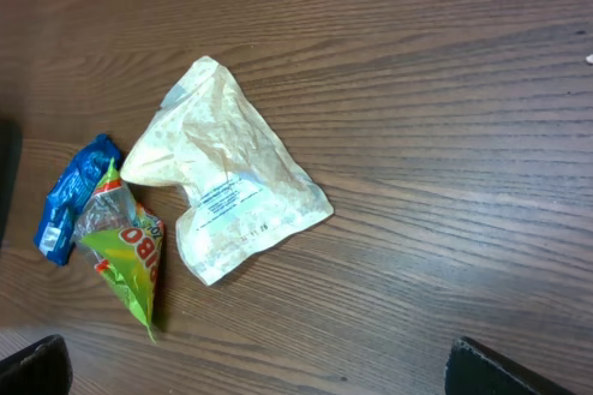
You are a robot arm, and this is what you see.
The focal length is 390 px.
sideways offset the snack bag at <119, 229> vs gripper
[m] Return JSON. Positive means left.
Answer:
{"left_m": 0.138}
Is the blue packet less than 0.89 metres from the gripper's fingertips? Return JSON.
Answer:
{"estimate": true}
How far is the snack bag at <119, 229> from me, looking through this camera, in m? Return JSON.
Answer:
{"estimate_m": 0.388}
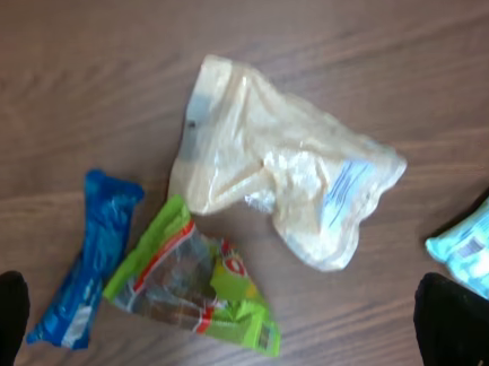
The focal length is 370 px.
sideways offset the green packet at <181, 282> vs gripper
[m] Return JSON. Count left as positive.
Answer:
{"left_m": 0.030}
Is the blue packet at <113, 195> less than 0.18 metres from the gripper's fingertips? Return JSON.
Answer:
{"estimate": false}
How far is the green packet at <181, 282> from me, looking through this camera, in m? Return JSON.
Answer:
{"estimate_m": 0.317}
